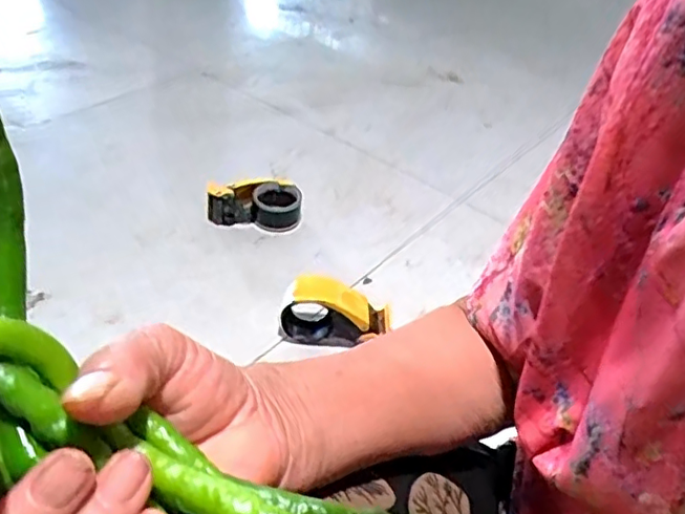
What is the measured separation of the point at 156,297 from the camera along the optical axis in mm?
1097

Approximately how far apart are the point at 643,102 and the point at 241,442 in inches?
8.68

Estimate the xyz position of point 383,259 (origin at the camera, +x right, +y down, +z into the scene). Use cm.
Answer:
(8.5, 0.5, 129.1)

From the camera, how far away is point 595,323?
319mm

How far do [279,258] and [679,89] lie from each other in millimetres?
1078

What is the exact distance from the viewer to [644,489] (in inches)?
10.43

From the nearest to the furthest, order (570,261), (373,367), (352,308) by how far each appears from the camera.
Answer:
(570,261) → (373,367) → (352,308)

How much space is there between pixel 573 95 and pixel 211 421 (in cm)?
238.9

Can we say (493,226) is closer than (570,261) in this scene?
No

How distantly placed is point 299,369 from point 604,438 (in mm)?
146

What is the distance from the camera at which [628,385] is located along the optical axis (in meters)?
0.272

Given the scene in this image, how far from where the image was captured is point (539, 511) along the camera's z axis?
0.384 m

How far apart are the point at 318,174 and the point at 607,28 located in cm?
164.8

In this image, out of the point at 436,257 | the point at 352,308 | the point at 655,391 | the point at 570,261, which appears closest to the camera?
the point at 655,391

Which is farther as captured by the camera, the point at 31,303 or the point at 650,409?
the point at 31,303

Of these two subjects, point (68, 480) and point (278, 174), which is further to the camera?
point (278, 174)

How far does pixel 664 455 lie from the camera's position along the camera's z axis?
0.257 m

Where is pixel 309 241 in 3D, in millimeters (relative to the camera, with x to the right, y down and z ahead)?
(-70, -33, 1348)

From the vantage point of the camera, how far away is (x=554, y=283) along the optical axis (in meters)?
0.309

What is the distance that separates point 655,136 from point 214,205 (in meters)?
1.169

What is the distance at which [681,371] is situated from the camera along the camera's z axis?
24.9cm

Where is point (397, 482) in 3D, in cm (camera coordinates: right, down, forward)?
(3.1, 12.6, 34.9)

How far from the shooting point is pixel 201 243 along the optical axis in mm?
1283
